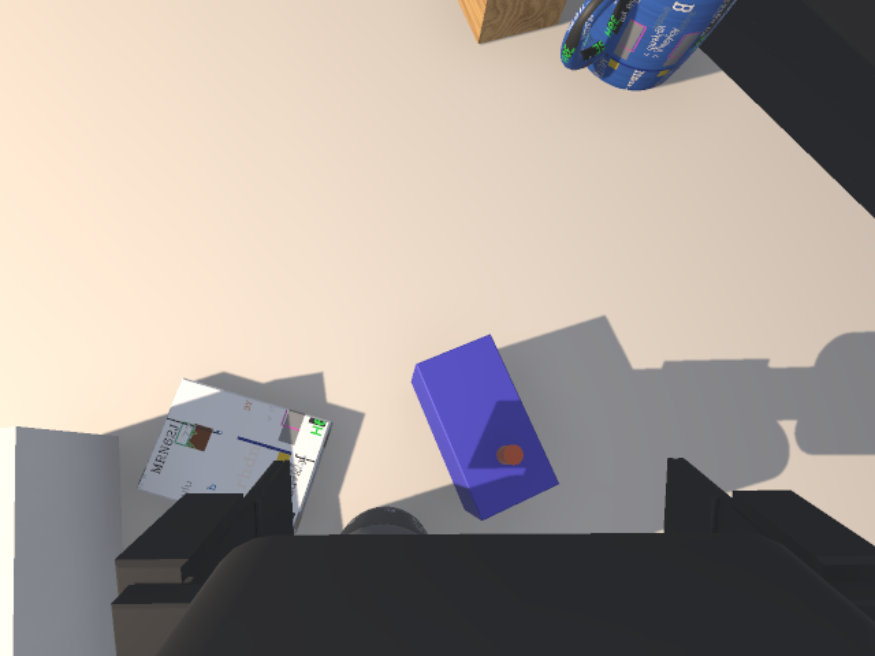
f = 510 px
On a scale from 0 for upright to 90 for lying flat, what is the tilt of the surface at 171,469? 90°.
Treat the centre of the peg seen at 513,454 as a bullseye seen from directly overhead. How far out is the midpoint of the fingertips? 0.023 metres.
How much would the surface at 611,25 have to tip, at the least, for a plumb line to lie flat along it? 3°.
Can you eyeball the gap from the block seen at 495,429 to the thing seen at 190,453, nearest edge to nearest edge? 0.041 metres.
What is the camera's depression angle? 74°.
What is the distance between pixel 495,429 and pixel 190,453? 0.130 metres.
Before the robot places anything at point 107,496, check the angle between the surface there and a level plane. 90°.
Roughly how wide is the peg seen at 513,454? 0.007 metres.
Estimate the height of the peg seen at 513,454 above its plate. 0.013 metres.
